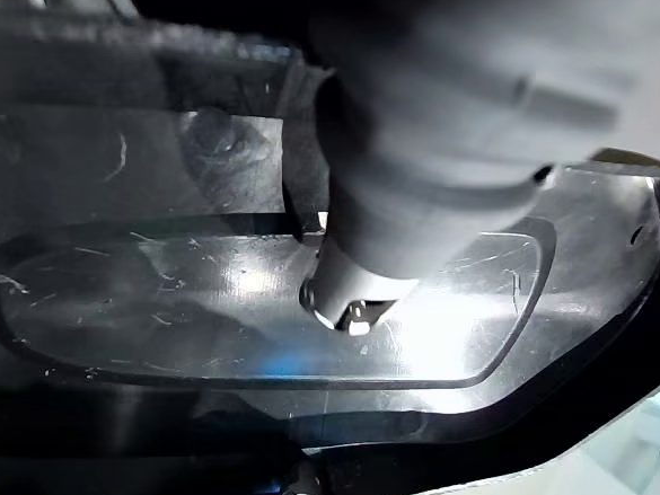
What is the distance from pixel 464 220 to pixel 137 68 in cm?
10.0

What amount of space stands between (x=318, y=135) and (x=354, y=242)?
0.03 metres

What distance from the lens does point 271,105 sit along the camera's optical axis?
11.2 cm

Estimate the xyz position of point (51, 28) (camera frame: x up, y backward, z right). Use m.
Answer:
(0.058, -0.091, -0.074)

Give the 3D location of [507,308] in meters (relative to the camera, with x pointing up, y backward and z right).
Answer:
(-0.023, -0.130, 0.067)

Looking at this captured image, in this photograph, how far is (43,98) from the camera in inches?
4.08

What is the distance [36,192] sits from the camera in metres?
0.12

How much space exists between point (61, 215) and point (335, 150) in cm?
10.7

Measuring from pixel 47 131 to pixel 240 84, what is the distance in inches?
2.52

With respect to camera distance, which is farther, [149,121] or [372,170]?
[149,121]

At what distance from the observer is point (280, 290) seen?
147 mm

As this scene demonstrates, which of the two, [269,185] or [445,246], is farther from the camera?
[269,185]

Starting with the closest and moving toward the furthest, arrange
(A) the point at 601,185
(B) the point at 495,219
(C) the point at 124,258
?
1. (B) the point at 495,219
2. (A) the point at 601,185
3. (C) the point at 124,258

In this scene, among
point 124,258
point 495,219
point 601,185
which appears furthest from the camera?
point 124,258

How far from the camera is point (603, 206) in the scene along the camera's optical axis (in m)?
0.11

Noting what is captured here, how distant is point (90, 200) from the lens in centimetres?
12.2

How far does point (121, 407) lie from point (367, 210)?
0.516 ft

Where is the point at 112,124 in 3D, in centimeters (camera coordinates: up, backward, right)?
(4.0, -11.1, -7.0)

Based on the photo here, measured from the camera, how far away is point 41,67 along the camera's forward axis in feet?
0.33

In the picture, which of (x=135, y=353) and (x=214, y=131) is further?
(x=135, y=353)

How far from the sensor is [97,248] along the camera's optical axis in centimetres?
13.2

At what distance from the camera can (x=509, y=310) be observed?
0.13 metres

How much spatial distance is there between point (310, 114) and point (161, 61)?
0.04 m
